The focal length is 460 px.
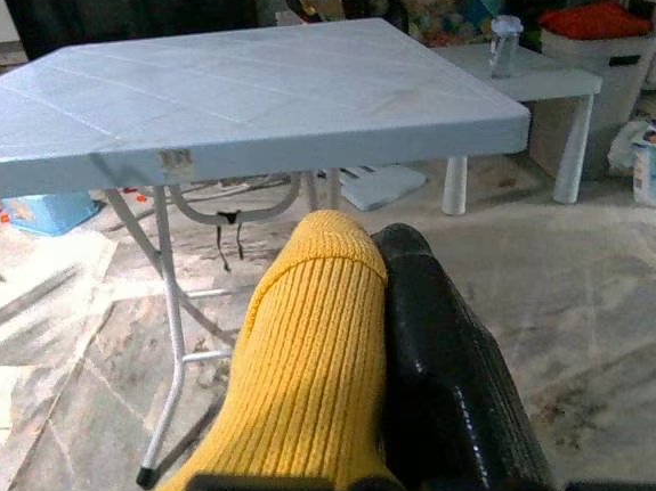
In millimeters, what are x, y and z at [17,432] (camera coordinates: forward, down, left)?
(1027, 410, 681)

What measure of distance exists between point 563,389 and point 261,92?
2.932 feet

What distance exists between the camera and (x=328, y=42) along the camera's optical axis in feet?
2.645

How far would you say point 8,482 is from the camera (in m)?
0.936

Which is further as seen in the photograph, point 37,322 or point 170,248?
point 37,322

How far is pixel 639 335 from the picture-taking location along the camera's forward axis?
1.126 m

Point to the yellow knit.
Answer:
(312, 354)

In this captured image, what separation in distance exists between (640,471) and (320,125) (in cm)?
87.9

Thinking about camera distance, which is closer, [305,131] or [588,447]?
[305,131]

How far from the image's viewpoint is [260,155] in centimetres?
44.4

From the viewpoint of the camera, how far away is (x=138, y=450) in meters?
0.965

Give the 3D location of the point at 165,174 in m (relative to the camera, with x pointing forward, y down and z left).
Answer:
(0.445, -0.068, 0.156)

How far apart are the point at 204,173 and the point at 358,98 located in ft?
0.622

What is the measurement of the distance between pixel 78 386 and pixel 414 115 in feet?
3.472

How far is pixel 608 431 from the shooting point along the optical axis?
3.021ft

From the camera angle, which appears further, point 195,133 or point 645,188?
point 645,188

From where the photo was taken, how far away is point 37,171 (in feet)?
1.397

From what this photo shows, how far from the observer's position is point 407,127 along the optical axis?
0.440 meters
